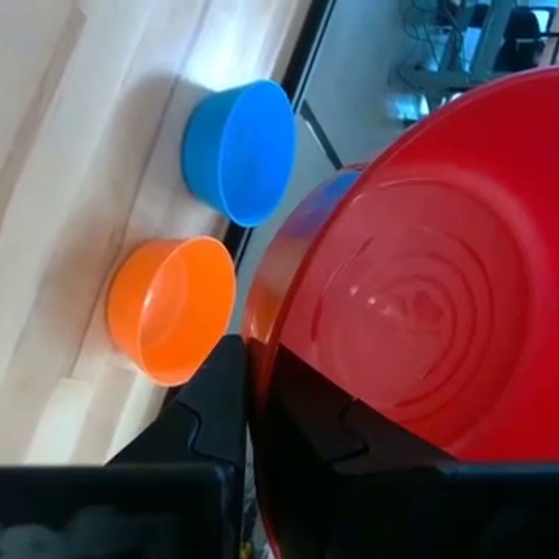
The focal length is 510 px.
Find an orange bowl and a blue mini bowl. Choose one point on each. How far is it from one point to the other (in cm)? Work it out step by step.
Orange bowl: pixel (173, 289), depth ~ 43.4 cm
Blue mini bowl: pixel (238, 142), depth ~ 45.0 cm
Offset in the image plane ~ 14.2 cm
Depth offset = 45.0 - 43.4 = 1.6 cm
Total distance = sqrt(offset in the image plane**2 + depth offset**2) = sqrt(14.2**2 + 1.6**2) = 14.3 cm
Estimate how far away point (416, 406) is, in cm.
13.9
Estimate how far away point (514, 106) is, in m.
0.103
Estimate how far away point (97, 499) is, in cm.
3.4
